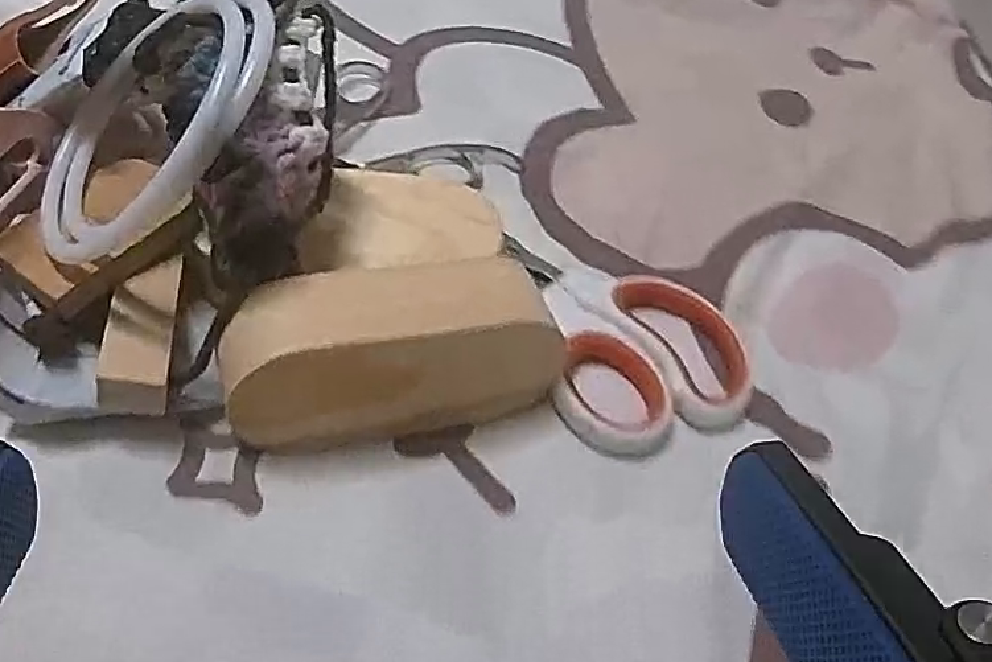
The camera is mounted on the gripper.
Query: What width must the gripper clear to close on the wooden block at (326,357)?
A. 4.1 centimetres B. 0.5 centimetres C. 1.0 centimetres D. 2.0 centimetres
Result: A
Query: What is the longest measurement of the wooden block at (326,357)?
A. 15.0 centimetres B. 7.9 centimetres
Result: B
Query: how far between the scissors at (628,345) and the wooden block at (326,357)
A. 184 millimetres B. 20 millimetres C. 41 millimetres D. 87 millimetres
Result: D
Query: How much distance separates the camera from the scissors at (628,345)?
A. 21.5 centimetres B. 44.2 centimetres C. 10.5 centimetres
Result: A
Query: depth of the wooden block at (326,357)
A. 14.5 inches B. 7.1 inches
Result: B
